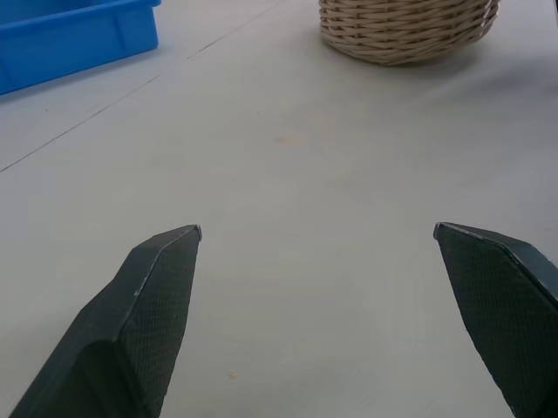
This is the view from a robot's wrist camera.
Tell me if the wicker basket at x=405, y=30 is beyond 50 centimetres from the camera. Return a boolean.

False

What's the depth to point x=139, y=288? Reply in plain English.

I'd estimate 6.3 centimetres.

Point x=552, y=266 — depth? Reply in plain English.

Somewhere near 6.7 centimetres.

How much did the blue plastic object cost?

I can't tell its price from this photo.

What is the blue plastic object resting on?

the pale, flat surface

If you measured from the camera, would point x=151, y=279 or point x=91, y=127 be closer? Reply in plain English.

Closer: point x=151, y=279

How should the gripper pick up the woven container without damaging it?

Grip it gently by its upper edge or side so the woven strands don't bend or snap.

